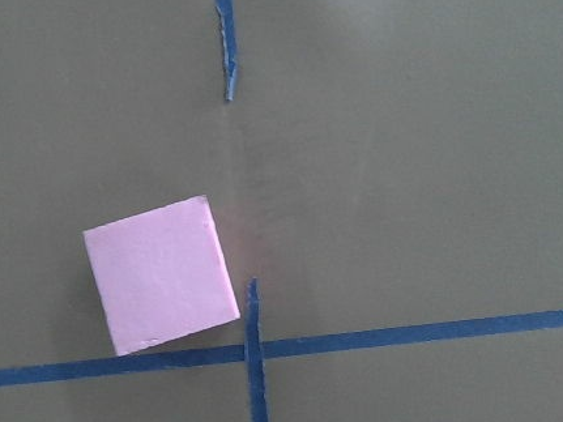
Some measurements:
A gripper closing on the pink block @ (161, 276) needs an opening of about 59 millimeters.
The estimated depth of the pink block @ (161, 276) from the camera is 280 millimeters.
